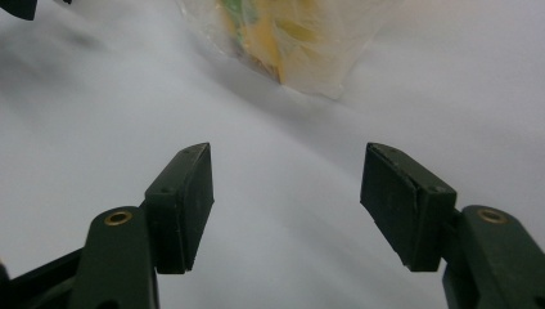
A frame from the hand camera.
the point at <59, 231> depth from viewpoint = 18.8 cm
the point at <232, 249> depth from viewpoint = 16.0 cm
the point at <405, 107> depth from viewpoint = 18.3 cm
the point at <377, 130> depth from viewpoint = 17.9 cm
the point at <180, 26> depth from viewpoint = 27.7 cm
the point at <134, 46> depth from viewpoint = 27.5 cm
sensor-to-point at <41, 205> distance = 20.1 cm
